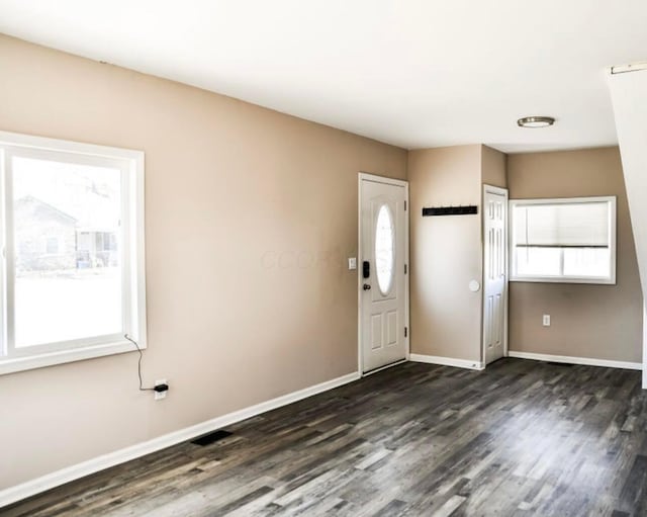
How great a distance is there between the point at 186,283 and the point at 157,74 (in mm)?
1406

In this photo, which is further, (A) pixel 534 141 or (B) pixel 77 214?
(A) pixel 534 141

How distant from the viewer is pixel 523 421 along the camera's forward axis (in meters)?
4.34

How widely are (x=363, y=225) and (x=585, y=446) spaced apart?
288 centimetres

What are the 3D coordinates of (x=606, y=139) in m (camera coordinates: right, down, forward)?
(2.93, -1.24, 5.78)

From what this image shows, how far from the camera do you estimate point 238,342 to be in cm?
431

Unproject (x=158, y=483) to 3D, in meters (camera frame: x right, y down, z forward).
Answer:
(-0.95, 1.29, 3.21)

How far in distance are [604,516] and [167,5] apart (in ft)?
10.8

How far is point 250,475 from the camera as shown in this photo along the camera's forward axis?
332 centimetres

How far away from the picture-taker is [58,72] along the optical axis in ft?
10.4

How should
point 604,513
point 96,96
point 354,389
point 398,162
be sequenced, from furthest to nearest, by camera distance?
point 398,162, point 354,389, point 96,96, point 604,513

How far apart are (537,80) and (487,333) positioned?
3.28m

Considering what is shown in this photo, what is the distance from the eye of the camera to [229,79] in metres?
3.75

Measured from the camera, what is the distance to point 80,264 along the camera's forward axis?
3328mm

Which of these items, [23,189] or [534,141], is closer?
[23,189]

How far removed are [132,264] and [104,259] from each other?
0.60ft

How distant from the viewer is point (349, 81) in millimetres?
3807

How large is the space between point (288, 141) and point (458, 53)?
6.25ft

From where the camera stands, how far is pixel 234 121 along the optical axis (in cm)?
424

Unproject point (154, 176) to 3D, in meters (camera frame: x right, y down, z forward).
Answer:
(-1.11, -0.54, 3.66)

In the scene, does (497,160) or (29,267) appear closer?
(29,267)

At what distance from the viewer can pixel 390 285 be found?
6230 millimetres

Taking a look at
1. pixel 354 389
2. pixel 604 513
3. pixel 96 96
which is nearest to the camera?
pixel 604 513
